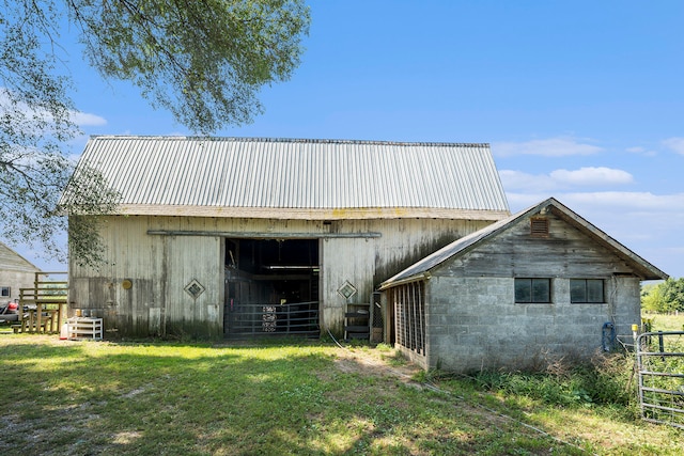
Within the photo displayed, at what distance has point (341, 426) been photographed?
737 centimetres

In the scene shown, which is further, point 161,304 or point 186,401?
point 161,304

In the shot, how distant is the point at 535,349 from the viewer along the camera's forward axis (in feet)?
36.6

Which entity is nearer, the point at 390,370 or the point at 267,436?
the point at 267,436

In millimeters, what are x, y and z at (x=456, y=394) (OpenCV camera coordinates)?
(2293, 3328, 9352)

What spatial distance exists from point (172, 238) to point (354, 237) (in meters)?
6.70

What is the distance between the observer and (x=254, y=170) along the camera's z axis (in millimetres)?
19547

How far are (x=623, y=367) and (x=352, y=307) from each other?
9.36m

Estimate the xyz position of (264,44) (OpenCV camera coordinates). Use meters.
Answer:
(-1.58, -3.75, 9.56)

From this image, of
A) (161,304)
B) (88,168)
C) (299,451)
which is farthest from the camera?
(161,304)

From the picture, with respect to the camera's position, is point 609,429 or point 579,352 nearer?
point 609,429

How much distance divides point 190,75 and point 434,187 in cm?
1182

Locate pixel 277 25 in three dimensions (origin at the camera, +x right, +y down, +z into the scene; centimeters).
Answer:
(-131, -411, 948)

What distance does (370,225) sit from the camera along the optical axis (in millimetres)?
17750

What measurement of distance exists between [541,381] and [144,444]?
313 inches

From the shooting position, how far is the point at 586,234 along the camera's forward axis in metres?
11.7

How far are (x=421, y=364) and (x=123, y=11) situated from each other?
10.0 meters

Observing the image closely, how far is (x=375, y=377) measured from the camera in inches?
428

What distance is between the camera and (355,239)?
695 inches

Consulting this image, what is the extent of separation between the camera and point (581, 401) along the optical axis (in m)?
9.07

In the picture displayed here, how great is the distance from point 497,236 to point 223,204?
33.7ft

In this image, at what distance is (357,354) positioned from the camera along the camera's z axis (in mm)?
14516

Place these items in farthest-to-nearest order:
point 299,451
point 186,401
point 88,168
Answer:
point 88,168, point 186,401, point 299,451
